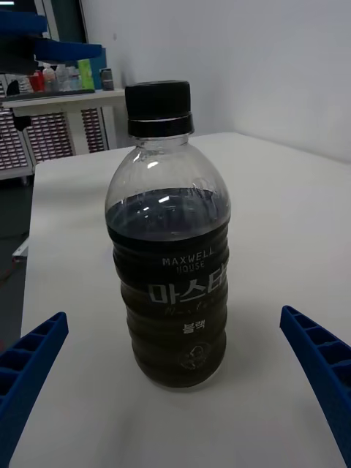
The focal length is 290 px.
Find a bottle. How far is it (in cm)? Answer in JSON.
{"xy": [167, 220], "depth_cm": 13.1}
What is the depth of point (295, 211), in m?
0.41
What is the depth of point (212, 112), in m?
1.03
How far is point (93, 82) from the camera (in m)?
1.69
